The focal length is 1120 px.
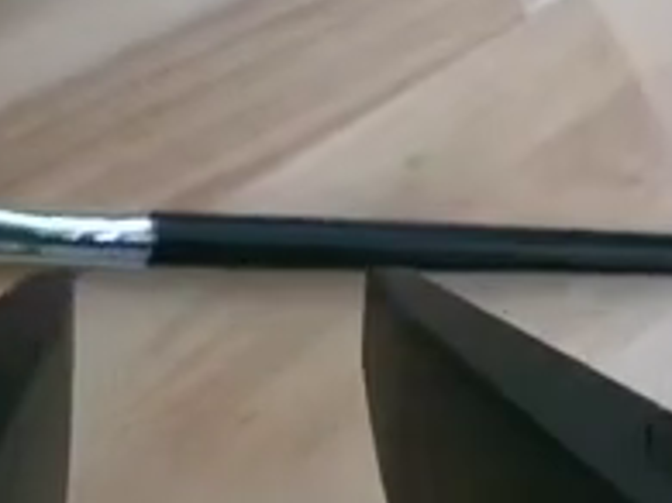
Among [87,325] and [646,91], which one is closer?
[87,325]

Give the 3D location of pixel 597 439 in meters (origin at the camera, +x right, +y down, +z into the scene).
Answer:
(0.016, 0.012, 0.076)

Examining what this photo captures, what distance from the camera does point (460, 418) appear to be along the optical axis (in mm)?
88

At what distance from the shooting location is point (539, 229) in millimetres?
151

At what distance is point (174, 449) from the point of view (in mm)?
138

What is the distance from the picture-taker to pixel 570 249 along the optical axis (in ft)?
0.50

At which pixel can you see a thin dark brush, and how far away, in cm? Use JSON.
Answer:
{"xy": [325, 242], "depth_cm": 14.0}

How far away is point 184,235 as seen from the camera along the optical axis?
13.3cm

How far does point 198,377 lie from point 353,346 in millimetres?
20

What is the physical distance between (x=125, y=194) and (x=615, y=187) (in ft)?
0.21

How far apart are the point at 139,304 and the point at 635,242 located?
0.07 metres

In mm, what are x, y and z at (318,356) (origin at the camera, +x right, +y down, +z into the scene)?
(-3, 13, 143)

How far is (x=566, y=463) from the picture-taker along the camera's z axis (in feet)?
0.24

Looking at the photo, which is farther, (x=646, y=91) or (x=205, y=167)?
(x=646, y=91)

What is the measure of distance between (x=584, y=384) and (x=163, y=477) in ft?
0.22

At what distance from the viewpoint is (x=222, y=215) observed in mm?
138

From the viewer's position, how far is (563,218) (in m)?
0.15
